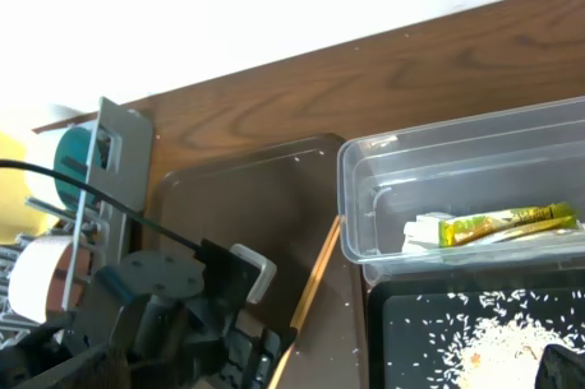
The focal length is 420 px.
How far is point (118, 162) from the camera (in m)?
0.583
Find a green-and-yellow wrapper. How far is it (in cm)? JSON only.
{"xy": [468, 228], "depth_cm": 42.6}
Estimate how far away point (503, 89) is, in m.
0.508
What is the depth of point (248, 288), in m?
0.359
